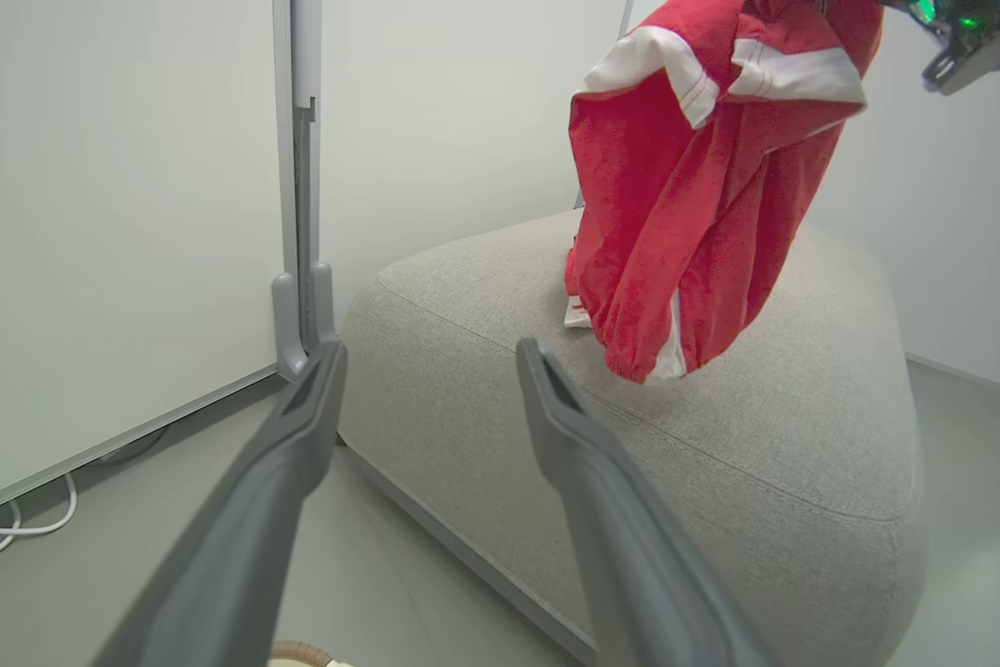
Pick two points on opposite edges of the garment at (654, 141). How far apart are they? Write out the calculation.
Actual size ≈ 16.0 cm
Opposite edges: (572, 99), (803, 216)
Apparent size = √((803 - 572)² + (216 - 99)²) = 259 px
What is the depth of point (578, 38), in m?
1.12
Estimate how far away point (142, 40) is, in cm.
46.8
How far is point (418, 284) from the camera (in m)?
0.50
